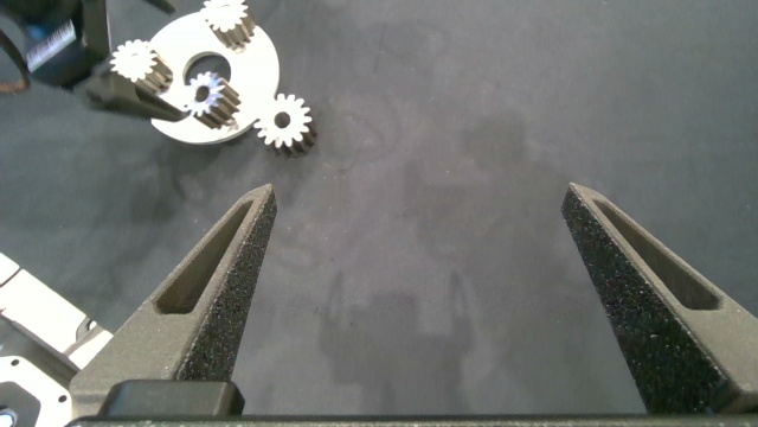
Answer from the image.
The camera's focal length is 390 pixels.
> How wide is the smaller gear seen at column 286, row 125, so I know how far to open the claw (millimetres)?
51
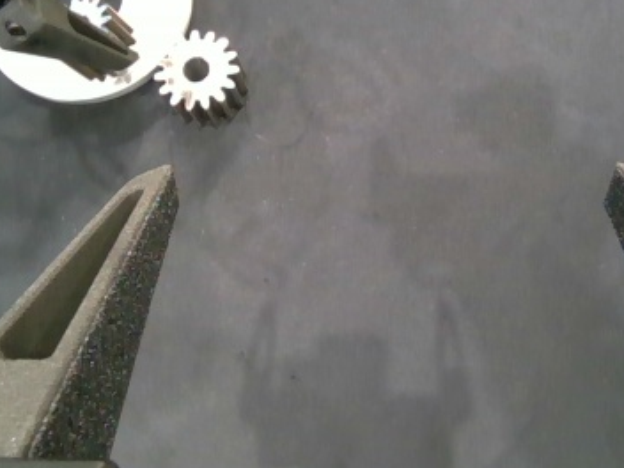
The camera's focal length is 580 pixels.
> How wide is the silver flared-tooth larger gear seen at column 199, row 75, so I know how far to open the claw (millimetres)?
50
